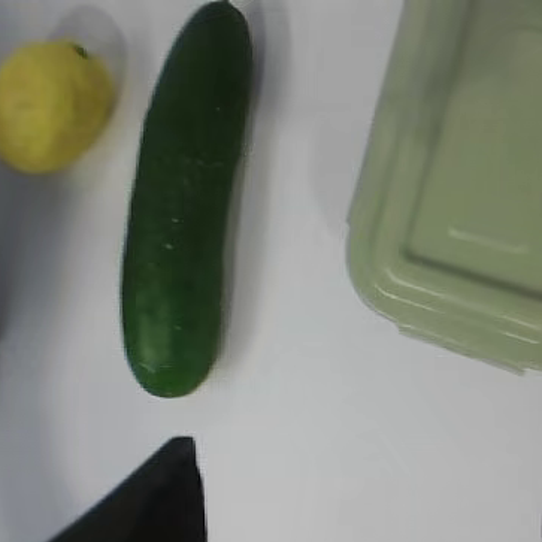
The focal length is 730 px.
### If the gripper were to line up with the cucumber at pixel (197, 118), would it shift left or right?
left

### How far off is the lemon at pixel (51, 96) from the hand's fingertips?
about 291 mm

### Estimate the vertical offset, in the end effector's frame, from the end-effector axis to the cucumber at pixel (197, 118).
up 26 mm

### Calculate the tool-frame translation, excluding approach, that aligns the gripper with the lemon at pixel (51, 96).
left 140 mm, up 32 mm

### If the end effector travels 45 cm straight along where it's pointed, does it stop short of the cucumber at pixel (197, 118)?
no

